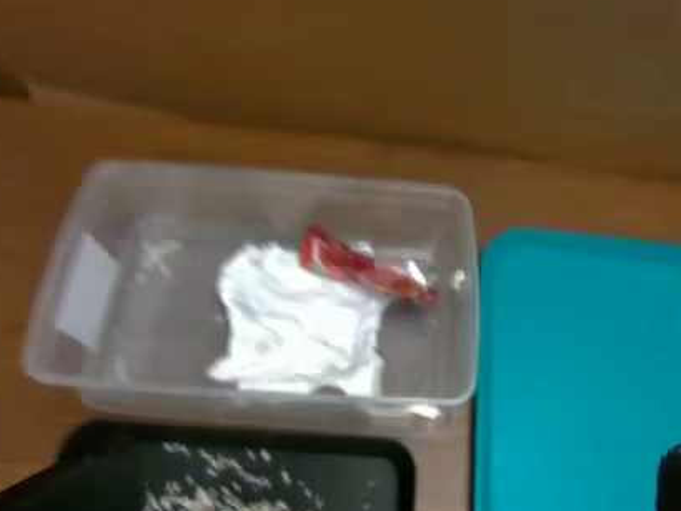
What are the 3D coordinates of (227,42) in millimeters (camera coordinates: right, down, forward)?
(-106, -204, 541)

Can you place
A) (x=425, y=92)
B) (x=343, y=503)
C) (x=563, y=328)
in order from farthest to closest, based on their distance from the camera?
1. (x=425, y=92)
2. (x=563, y=328)
3. (x=343, y=503)

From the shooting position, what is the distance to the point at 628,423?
17.92 inches

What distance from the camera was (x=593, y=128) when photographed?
1.783ft

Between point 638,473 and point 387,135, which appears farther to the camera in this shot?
point 387,135

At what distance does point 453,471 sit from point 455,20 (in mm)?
387

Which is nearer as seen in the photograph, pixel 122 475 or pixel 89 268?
pixel 122 475

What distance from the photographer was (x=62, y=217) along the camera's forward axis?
56.8cm

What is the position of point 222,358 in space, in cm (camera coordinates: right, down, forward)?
(-10.3, 9.2, 49.2)

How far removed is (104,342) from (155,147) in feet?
0.750

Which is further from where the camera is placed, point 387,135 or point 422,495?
point 387,135

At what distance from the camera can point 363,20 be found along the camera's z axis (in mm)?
486

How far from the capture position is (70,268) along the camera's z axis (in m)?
0.435

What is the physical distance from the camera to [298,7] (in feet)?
1.605

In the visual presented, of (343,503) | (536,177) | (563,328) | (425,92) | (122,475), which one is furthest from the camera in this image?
(536,177)

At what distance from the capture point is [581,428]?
0.455m

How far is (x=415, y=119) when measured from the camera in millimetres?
582

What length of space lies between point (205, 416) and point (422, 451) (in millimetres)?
183

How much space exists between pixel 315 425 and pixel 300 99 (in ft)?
1.106

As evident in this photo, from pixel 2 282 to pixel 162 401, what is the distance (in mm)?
222

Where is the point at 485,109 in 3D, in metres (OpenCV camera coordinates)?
(0.150, -0.151, 0.548)

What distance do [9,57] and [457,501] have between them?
641mm

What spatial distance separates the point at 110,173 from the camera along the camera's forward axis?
18.27 inches
